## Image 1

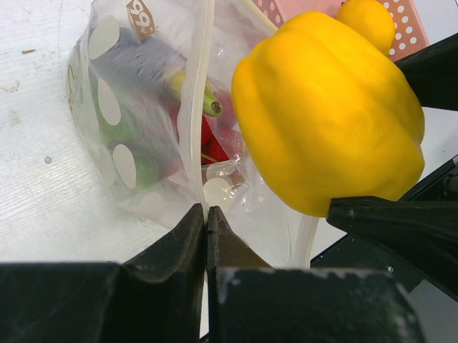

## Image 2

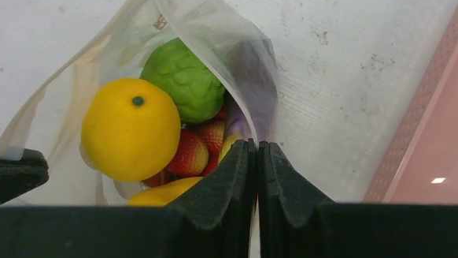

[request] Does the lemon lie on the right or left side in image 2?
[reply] left
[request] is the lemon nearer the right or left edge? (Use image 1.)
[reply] right
